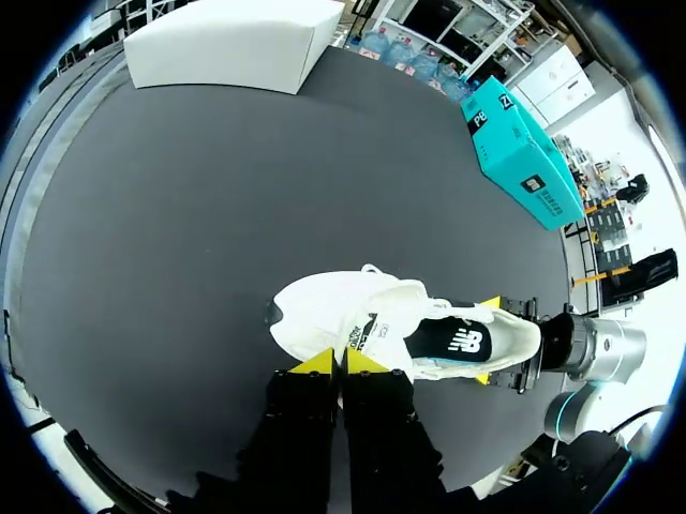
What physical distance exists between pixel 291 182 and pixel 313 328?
0.180m

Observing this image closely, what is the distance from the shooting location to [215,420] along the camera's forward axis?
17.2 cm

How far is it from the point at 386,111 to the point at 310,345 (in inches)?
16.12

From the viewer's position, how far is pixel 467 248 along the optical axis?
0.329 metres

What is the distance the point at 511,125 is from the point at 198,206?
57.3cm

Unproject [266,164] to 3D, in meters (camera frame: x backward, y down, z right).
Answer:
(-0.254, -0.123, -0.093)

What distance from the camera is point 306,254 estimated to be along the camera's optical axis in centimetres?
24.5

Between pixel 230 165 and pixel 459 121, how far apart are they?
21.52 inches

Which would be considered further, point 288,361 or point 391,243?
point 391,243

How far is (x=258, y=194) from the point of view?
243 millimetres

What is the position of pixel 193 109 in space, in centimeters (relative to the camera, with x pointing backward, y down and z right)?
(-23.6, -24.0, -23.1)

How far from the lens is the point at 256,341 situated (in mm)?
209

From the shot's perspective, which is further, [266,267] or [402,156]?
[402,156]

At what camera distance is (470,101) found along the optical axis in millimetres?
437

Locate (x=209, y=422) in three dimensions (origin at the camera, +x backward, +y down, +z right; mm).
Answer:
(-168, 173, -142)

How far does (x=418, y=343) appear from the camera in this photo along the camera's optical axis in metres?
0.225

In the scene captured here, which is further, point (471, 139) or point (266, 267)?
point (471, 139)

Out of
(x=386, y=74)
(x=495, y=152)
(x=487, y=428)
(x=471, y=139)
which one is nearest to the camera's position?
(x=487, y=428)

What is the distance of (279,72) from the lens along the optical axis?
24.8 centimetres

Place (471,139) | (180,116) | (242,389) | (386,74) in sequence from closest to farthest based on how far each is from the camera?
1. (242,389)
2. (180,116)
3. (386,74)
4. (471,139)

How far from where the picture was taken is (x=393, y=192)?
304 millimetres

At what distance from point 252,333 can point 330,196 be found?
0.598 feet

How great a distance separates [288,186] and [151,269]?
0.190m
